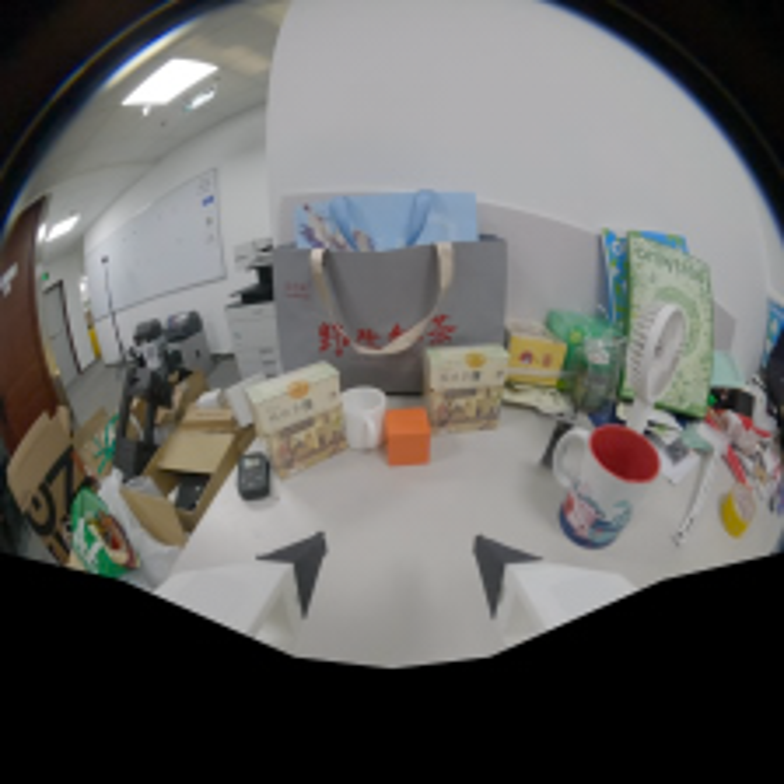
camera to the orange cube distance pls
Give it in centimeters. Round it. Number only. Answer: 34
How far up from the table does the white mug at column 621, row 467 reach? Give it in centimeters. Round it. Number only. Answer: 9
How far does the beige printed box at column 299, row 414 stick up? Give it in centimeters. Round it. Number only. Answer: 11
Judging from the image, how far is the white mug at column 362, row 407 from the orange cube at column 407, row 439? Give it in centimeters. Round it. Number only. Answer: 10
